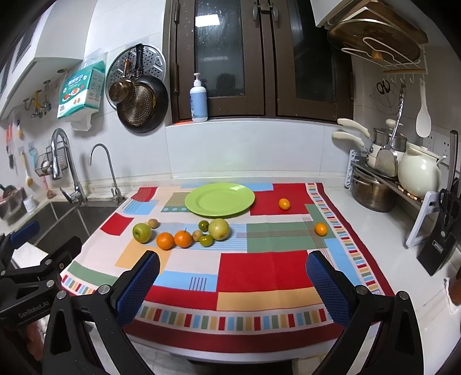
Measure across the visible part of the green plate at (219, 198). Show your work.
Real size ≈ 21.7 cm
Edges: (185, 200), (254, 198)
Apparent size = √((254 - 185)² + (200 - 198)²) = 69 px
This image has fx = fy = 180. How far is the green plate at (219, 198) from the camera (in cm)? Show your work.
Depth = focal length × real size / apparent size = 180 × 21.7 / 69 = 56.6 cm
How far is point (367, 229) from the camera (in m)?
0.395
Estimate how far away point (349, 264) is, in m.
0.298
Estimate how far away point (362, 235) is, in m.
0.374
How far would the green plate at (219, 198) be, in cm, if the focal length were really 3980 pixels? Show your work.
Depth = focal length × real size / apparent size = 3980 × 21.7 / 69 = 1251.7 cm
